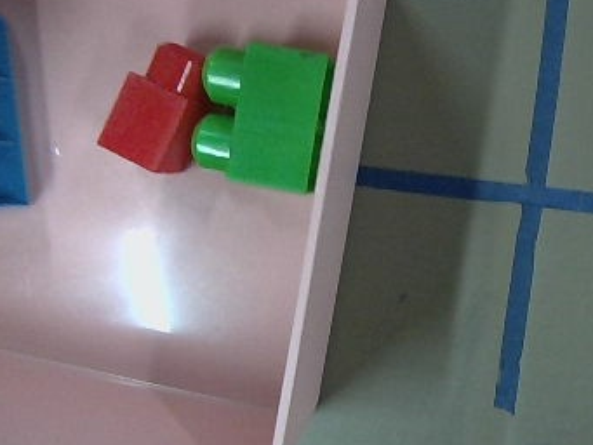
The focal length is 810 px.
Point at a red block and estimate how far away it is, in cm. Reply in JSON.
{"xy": [157, 113], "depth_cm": 36.9}
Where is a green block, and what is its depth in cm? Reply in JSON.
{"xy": [265, 145], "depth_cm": 35.8}
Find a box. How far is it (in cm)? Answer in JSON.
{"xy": [119, 339], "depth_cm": 40.6}
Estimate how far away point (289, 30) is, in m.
0.39
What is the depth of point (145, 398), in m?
0.39
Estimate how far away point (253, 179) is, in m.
0.36
